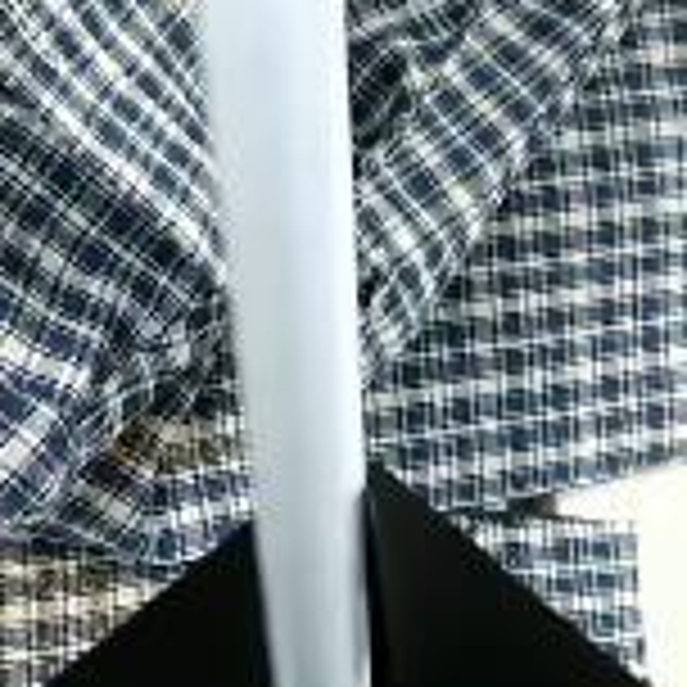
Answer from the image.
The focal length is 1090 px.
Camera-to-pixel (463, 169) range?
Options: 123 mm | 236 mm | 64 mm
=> 236 mm
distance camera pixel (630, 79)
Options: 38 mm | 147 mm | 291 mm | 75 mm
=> 291 mm
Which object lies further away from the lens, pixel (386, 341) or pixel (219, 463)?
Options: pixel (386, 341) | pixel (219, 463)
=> pixel (219, 463)
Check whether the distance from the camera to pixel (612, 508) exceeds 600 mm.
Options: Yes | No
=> No
